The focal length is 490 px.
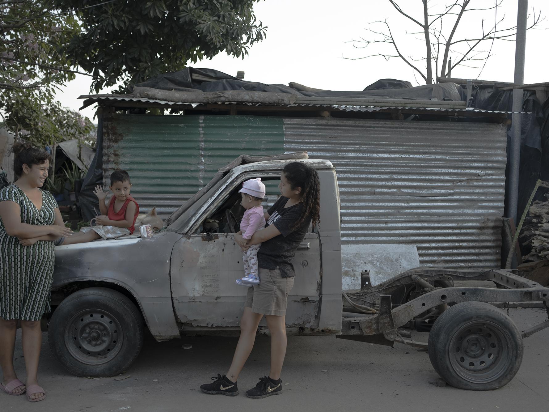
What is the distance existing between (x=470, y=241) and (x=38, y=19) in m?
10.2

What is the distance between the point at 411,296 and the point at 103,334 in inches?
122

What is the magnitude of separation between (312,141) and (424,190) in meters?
2.02

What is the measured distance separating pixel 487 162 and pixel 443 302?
4645mm

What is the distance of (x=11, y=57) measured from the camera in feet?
37.0

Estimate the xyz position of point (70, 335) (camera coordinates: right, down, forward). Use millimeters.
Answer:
(-1713, 1086, 4114)

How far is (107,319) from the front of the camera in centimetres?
413

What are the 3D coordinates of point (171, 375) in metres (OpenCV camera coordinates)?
(-0.90, 1.49, 4.30)

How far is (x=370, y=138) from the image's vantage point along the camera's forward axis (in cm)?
781

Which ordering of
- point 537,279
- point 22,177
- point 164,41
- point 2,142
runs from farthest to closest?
point 2,142
point 164,41
point 537,279
point 22,177

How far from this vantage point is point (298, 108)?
745cm

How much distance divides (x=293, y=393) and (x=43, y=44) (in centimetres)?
1056

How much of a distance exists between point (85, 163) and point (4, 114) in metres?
3.48

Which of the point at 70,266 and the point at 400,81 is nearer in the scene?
the point at 70,266

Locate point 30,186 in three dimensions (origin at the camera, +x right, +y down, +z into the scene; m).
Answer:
(-1.94, -0.16, 3.91)

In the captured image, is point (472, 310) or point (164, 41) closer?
point (472, 310)

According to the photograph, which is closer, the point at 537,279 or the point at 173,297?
the point at 173,297

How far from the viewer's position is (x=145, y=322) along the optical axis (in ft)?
14.3

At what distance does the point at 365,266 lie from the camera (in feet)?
23.5

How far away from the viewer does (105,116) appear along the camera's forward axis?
286 inches

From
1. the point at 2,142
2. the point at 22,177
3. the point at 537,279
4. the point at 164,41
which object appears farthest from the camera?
the point at 2,142

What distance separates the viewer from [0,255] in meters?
3.79

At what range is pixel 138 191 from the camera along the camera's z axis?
7.46 m
